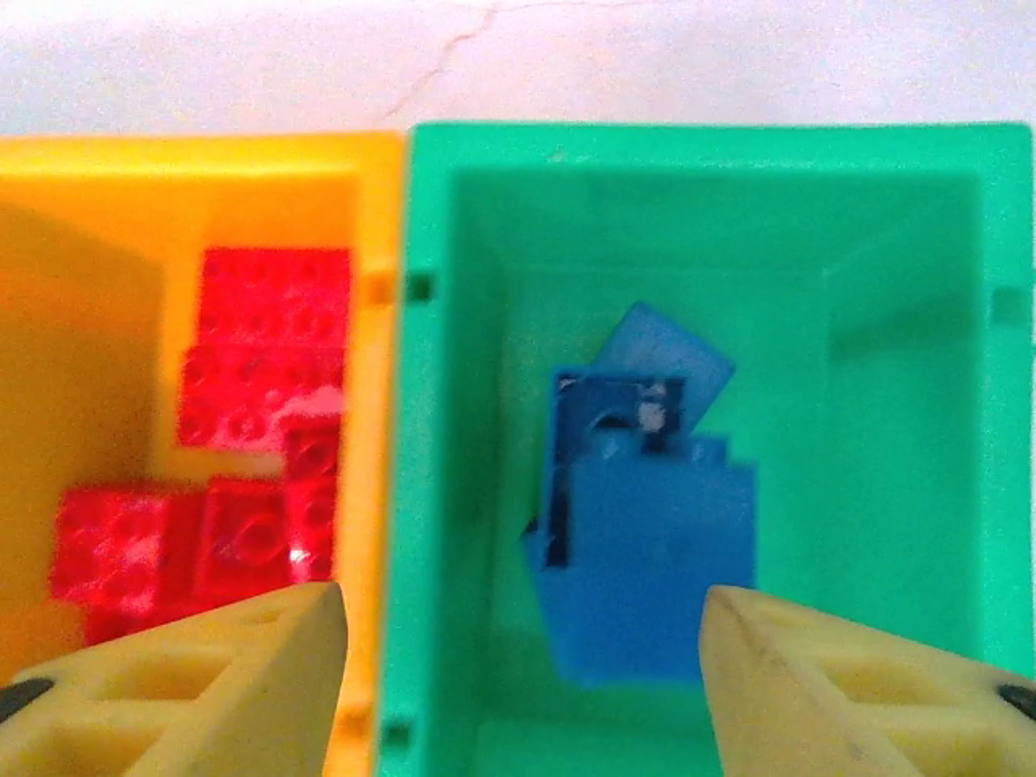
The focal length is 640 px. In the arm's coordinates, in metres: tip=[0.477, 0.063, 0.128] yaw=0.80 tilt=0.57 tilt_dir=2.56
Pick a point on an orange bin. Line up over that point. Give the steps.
Orange bin: pixel (109, 222)
Spot straight below the gripper: (561, 527)
Error right in the image ~ -0.120 m
Error up in the image ~ 0.084 m
Image right, in the arm's axes = (cos(yaw), sin(yaw)) = (cos(0.80), sin(0.80)) = (0.697, 0.717)
Image up, in the arm's axes = (-sin(yaw), cos(yaw)) = (-0.717, 0.697)
Move = error right * image right + error up * image up = -0.120 * (0.697, 0.717) + 0.084 * (-0.717, 0.697) = (-0.144, -0.027) m
Goal = tip + move = (0.477, 0.063) + (-0.144, -0.027) = (0.333, 0.036) m
Distance to move = sqrt((-0.144)**2 + (-0.027)**2) = 0.147 m
Lined up already (within 0.02 m)? 0.147 >= 0.02, so no
